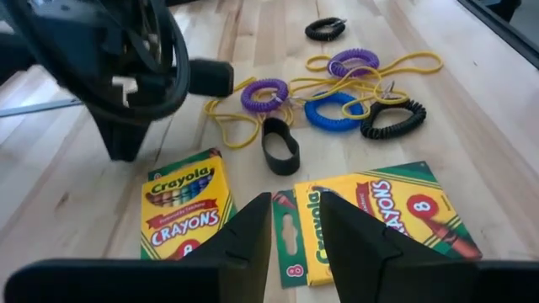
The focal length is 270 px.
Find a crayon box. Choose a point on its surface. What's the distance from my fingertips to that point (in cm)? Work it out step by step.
Where the fingertips would meet: at (297, 202), depth ≈ 11.0 cm
Crayon box: at (188, 203), depth ≈ 21.2 cm
Forward = object depth - fingertip depth = 21.2 - 11.0 = 10.2 cm
Right of the fingertips ≈ -7.5 cm
Down from the fingertips ≈ 1.9 cm
Distance = √(forward² + right² + down²) = √(10.2² + (-7.5)² + 1.9²) = 12.8 cm
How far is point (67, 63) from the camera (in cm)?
17.0
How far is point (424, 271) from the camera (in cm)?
4.6
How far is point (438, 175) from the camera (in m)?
0.199
